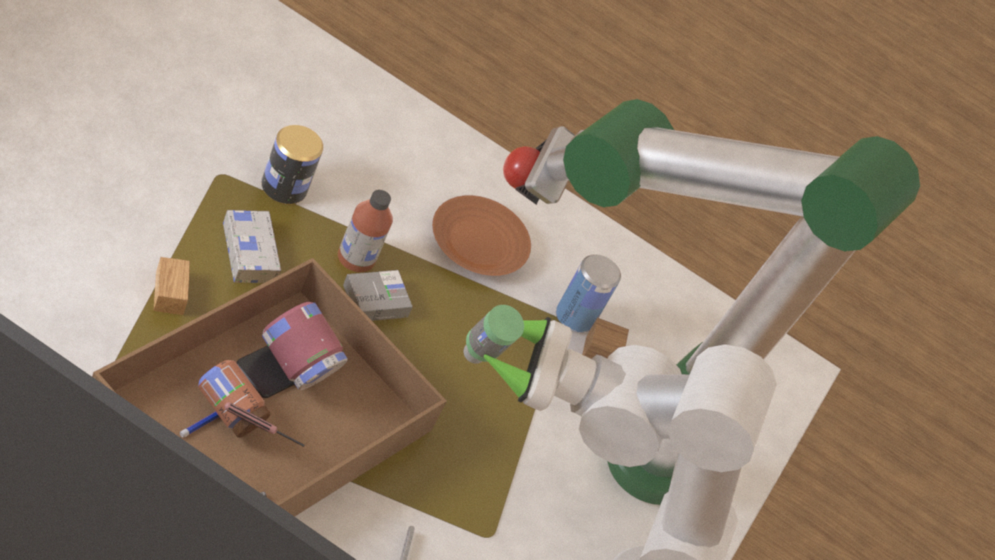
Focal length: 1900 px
depth from camera for the can seen at [588, 293]
(A) 2.91 metres
(B) 6.17 metres
(A)
distance from camera to the point at [897, 139]?
(A) 3.05 metres
(B) 11.62 metres
(C) 4.76 metres
(D) 7.44 metres
(C)
Checking: how far is the can seen at [588, 293] from the jar seen at [233, 391]?
(A) 0.33 metres
(B) 0.60 metres
(C) 1.09 metres
(B)
What distance separates the point at [116, 433] from the camera?
(A) 2.15 metres
(B) 1.29 metres
(C) 0.78 metres
(D) 0.47 metres
(A)
How far back from the lens is the bottle seen at [366, 232]?
(A) 5.94 metres
(B) 8.58 metres
(C) 4.11 metres
(D) 2.85 metres
(D)
Where along the depth axis is the block seen at [171, 286], counting from the camera?
(A) 2.73 metres
(B) 5.86 metres
(A)
